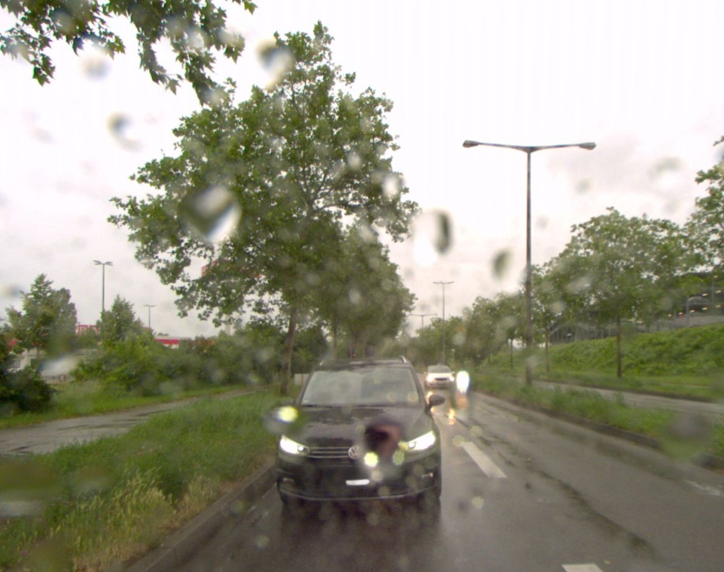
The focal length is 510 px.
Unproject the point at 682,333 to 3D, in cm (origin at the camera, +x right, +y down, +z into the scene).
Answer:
(3584, 530, 5397)

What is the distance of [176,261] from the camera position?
1730 centimetres

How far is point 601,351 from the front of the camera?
231 ft

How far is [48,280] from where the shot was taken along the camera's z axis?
28912 millimetres

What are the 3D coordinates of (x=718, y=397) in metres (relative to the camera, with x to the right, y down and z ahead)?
(14.09, 4.35, 18.61)

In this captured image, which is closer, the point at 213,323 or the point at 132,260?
the point at 132,260

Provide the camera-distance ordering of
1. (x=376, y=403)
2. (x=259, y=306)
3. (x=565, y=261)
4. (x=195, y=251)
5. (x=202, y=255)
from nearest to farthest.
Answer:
(x=376, y=403) → (x=195, y=251) → (x=202, y=255) → (x=259, y=306) → (x=565, y=261)

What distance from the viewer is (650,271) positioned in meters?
30.8

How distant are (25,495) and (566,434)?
38.4 ft

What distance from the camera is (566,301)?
103 feet

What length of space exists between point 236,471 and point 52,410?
40.2 feet

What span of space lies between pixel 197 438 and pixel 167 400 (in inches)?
502

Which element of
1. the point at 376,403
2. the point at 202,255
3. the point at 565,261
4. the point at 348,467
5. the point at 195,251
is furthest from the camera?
the point at 565,261

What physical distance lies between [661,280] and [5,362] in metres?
34.5

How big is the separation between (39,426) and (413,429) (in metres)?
12.8

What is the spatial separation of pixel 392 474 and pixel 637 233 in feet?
98.2

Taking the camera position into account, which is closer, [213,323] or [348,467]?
[348,467]

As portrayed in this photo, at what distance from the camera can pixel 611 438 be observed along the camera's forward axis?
9.41m

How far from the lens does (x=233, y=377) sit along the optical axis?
106 ft

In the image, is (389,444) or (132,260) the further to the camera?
(132,260)

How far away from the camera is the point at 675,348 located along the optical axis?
4911cm

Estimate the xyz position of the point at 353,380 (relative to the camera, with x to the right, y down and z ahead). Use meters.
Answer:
(-0.08, 1.23, 6.47)

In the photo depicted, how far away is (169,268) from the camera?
56.2 feet
